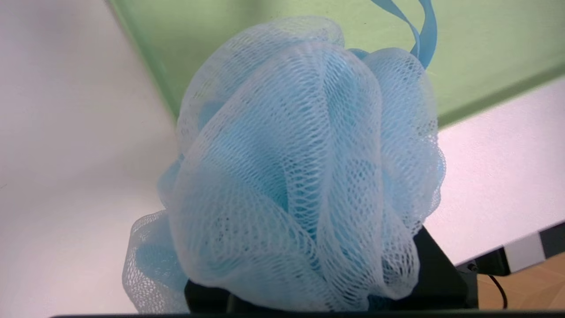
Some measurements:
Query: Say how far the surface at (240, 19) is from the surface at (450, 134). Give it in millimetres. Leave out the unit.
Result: 192
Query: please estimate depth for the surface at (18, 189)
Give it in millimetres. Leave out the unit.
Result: 224
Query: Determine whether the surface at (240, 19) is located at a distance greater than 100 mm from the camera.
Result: Yes.
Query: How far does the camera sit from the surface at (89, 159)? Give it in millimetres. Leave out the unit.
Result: 223
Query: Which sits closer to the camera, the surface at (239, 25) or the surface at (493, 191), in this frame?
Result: surface at (239, 25)
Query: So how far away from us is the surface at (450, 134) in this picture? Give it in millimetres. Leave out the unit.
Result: 238
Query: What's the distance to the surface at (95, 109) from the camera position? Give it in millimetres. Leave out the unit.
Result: 214
